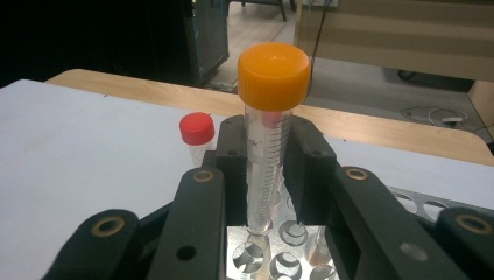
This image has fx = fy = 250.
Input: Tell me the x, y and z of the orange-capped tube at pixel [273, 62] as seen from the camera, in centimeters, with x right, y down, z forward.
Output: (0.7, -2.0, 6.5)
